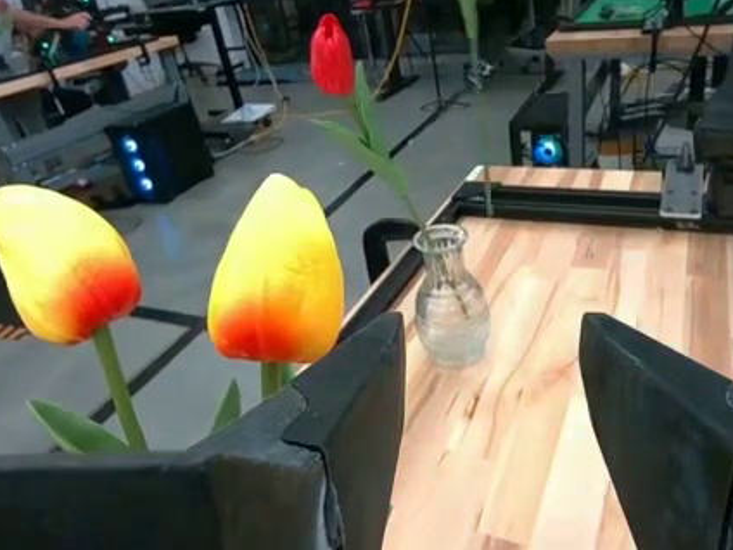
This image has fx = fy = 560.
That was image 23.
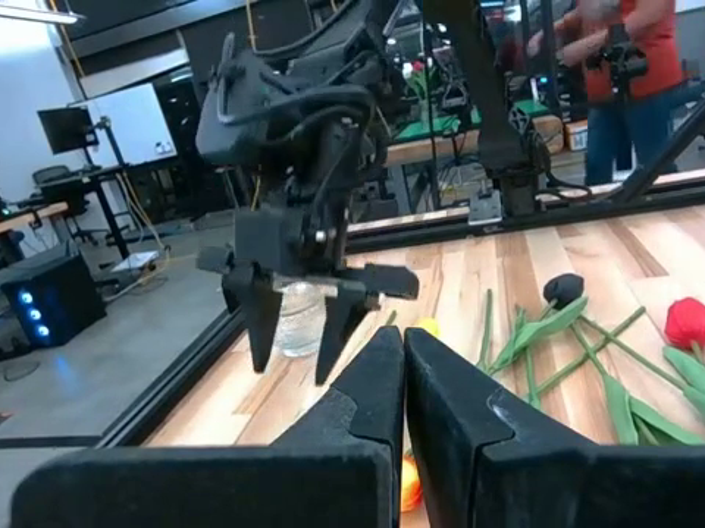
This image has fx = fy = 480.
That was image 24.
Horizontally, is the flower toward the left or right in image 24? right
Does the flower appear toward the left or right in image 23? left
